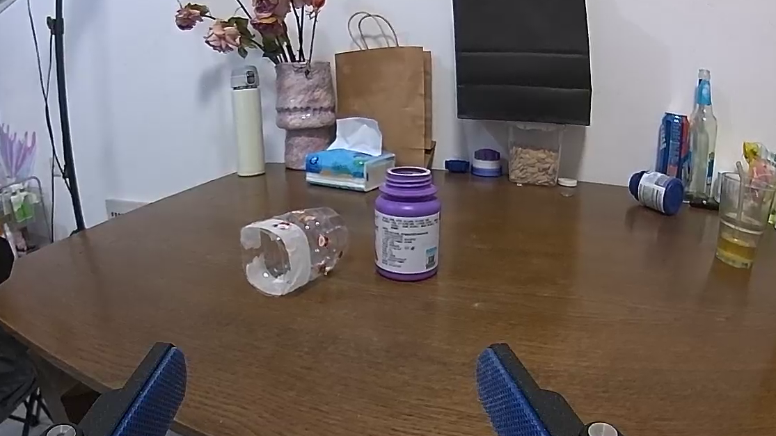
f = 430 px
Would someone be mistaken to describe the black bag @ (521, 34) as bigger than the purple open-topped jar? no
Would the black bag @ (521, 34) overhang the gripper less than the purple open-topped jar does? no
